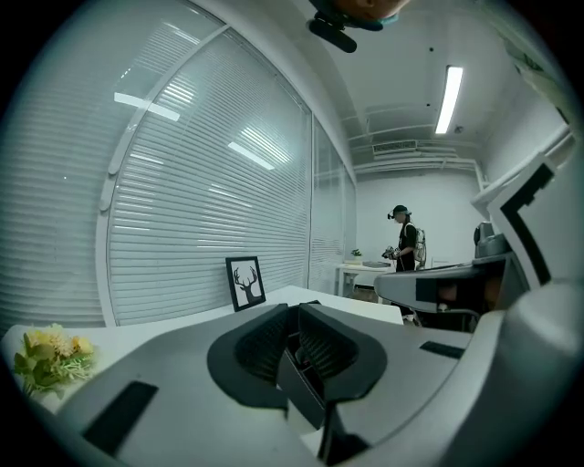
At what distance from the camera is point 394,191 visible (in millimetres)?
2607

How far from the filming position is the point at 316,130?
1.267 meters

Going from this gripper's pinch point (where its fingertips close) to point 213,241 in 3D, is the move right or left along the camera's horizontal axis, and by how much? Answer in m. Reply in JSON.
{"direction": "left", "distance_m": 0.308}

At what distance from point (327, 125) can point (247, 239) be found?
6.048 feet

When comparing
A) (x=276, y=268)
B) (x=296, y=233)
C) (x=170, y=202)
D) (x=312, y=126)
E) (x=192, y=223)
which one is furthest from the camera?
(x=312, y=126)

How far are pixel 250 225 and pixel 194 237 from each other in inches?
9.99

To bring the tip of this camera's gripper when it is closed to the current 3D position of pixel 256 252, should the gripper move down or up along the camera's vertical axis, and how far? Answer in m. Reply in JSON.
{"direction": "down", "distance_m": 0.037}

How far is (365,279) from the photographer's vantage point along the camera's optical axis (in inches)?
113.37

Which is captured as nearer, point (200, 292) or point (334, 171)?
point (200, 292)

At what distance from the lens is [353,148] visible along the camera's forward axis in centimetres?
272.9

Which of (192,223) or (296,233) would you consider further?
(296,233)

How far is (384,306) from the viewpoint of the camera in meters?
0.511

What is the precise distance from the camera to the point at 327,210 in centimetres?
140.1

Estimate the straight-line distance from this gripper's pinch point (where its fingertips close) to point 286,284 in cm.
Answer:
77.4

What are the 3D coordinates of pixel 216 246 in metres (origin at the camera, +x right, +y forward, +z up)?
(-0.291, 0.485, -0.051)

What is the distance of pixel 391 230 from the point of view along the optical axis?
257.4cm

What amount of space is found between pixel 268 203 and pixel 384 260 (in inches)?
112.45

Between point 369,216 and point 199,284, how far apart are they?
3.196m

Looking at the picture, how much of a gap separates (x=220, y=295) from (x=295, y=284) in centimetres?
53.0

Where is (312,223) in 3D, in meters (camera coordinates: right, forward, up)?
(0.160, 1.117, 0.087)

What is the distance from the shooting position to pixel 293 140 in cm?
91.6

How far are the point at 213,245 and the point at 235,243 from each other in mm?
97

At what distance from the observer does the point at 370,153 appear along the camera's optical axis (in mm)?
2681

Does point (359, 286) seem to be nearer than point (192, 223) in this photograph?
No

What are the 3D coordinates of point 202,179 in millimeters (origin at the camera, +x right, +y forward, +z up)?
(-333, 432, 200)

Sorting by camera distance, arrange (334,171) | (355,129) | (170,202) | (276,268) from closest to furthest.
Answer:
(170,202)
(276,268)
(334,171)
(355,129)

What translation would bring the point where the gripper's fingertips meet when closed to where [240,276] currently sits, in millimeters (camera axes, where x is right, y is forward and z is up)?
(-215, 398, -117)
